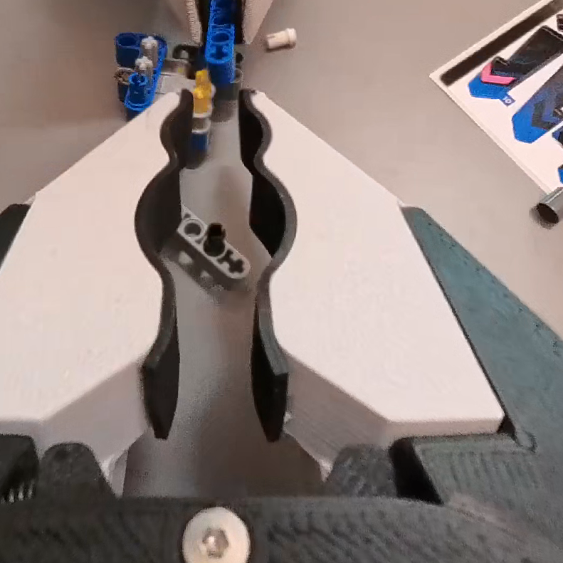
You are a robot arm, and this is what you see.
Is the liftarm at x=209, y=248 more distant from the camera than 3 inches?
yes
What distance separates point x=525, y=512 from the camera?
2.6 inches
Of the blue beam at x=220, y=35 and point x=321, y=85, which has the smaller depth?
the blue beam at x=220, y=35
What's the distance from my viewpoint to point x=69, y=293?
3.1 inches
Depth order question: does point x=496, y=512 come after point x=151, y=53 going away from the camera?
no
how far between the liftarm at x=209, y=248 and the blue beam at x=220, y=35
2.4 inches
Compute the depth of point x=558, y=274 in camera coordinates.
6.8 inches
